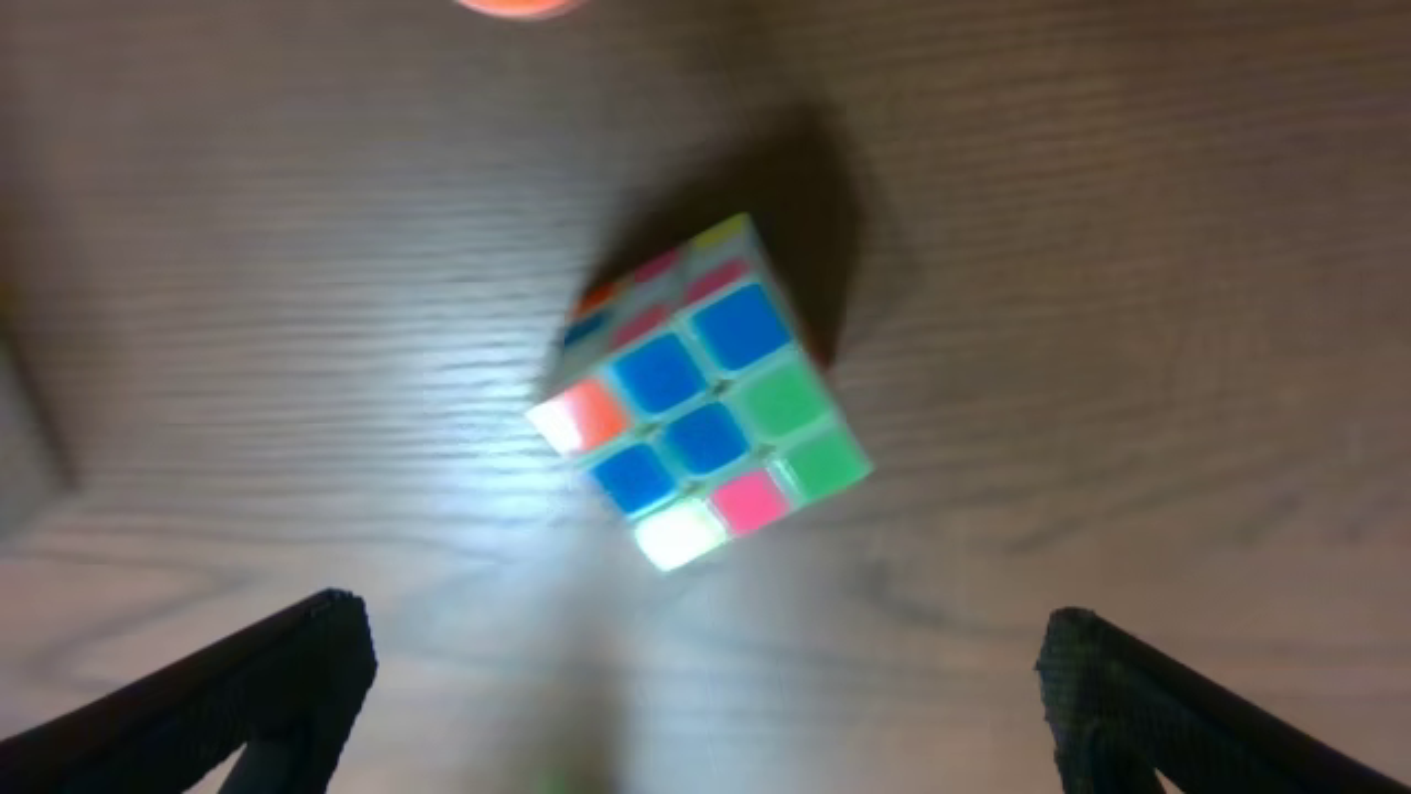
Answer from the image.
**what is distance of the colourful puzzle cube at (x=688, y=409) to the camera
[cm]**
Depth: 15.3 centimeters.

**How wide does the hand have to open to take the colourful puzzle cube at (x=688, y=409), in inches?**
2.2 inches or so.

